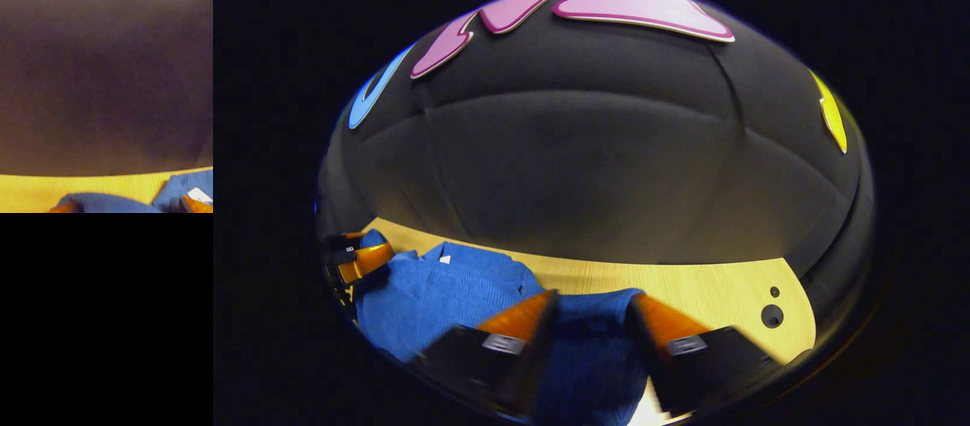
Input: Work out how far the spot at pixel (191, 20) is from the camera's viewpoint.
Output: Roughly 0.151 m from the viewpoint.
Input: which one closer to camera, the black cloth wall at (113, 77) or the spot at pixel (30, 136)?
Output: The black cloth wall at (113, 77) is in front.
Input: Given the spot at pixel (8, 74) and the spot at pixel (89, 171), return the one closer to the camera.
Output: Closer: the spot at pixel (8, 74)
